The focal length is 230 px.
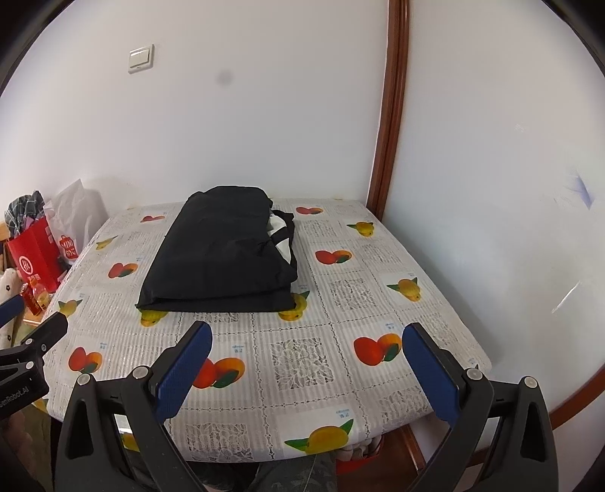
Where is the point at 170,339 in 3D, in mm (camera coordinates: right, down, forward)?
(-205, 124, 297)

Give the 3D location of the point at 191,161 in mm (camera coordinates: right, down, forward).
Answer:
(-369, -310, 642)

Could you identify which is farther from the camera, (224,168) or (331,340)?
(224,168)

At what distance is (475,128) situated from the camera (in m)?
0.364

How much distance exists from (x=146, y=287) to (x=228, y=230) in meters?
0.188

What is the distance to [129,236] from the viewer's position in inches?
20.24

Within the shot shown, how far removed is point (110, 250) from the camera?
0.453 metres

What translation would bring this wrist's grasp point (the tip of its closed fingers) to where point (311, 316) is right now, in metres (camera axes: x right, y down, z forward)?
(0.006, 0.059, 0.242)

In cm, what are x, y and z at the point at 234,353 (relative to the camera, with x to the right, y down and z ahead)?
(-10.2, 13.5, 30.0)

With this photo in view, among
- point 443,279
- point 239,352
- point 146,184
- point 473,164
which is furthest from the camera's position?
point 146,184

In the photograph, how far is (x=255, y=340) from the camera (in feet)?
1.062

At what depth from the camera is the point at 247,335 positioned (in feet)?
1.074

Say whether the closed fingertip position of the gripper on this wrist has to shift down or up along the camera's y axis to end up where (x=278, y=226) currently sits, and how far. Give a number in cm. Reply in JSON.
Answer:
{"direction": "up", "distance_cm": 10.0}

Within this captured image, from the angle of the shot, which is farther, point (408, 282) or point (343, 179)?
point (343, 179)

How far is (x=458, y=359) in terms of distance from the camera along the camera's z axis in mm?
300

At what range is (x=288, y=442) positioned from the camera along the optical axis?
0.205 m

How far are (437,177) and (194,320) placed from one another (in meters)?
0.636

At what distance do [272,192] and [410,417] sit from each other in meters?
0.736

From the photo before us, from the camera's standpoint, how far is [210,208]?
49.7cm

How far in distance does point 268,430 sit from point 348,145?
81.1 cm

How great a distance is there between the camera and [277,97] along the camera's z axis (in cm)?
60.0

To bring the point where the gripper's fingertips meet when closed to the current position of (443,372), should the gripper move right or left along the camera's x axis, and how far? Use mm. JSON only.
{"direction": "right", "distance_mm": 49}

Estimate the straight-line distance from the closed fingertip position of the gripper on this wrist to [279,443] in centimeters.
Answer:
19.0

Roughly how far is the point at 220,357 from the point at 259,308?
106mm

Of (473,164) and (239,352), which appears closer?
(239,352)

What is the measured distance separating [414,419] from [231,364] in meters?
0.266

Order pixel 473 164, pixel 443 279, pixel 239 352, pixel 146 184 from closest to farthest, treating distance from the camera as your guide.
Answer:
pixel 239 352 → pixel 473 164 → pixel 443 279 → pixel 146 184
